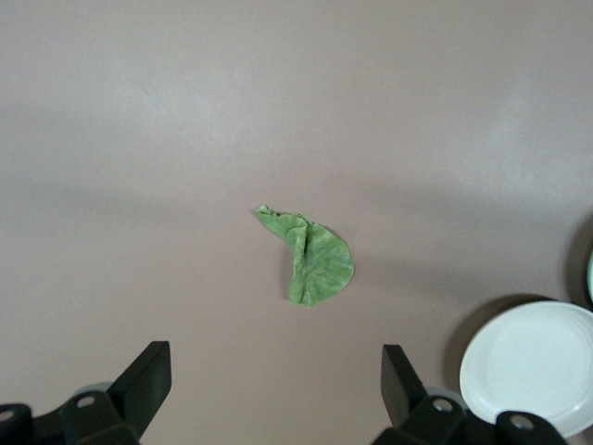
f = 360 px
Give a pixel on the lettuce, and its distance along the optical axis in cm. <314, 260>, 45.5 centimeters
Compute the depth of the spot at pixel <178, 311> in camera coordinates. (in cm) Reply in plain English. The camera is 49.2 centimeters from the spot at pixel <178, 311>.
